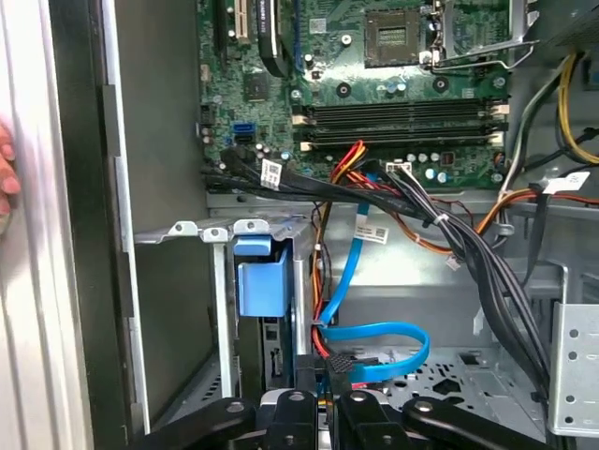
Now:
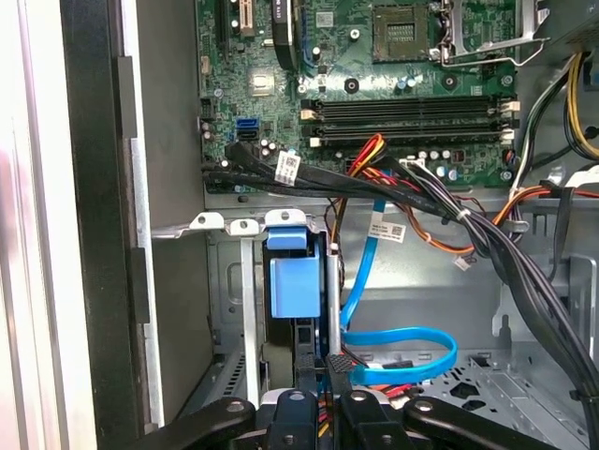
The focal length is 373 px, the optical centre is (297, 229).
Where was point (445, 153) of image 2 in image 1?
[434, 156]
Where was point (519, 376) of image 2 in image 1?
[505, 375]
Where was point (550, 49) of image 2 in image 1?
[541, 51]
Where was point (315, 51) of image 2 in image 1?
[307, 57]
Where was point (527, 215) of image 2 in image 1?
[516, 217]
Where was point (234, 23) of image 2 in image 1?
[231, 33]
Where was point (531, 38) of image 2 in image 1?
[521, 41]
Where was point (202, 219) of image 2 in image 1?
[179, 227]
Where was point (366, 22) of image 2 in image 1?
[358, 28]
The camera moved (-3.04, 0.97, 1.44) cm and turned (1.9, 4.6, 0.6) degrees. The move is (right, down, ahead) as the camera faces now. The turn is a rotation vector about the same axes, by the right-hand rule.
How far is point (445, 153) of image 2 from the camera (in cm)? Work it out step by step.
In image 1: (434, 156)
Lens distortion: small
With the camera's turn undone = (434, 156) rotated by (-1.9, -4.6, -0.6) degrees = (400, 169)
Parallax in x = 400 − 445 = -45 px
Pixels from centre = 400 − 297 = 103 px
Depth = (focal length × move right − pixels from centre × move ahead) / parallax = (373 × (-3.04) − 103 × 1.44) / (-45) = (-1133.92 − 148.32) / (-45) = -1282.24 / (-45) = 28.5 cm
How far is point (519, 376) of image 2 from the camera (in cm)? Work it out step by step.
In image 1: (505, 375)
Lens distortion: small
With the camera's turn undone = (505, 375) rotated by (-1.9, -4.6, -0.6) degrees = (471, 381)
Parallax in x = 471 − 519 = -48 px
Pixels from centre = 471 − 297 = 174 px
Depth = (focal length × move right − pixels from centre × move ahead) / parallax = (373 × (-3.04) − 174 × 1.44) / (-48) = (-1133.92 − 250.56) / (-48) = -1384.48 / (-48) = 28.8 cm
